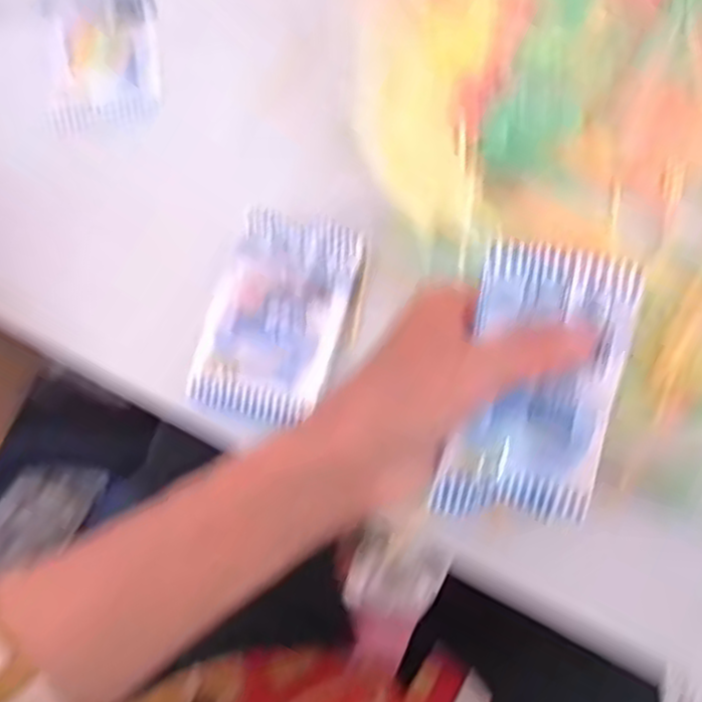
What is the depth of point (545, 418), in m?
0.323
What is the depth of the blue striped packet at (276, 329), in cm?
43.8
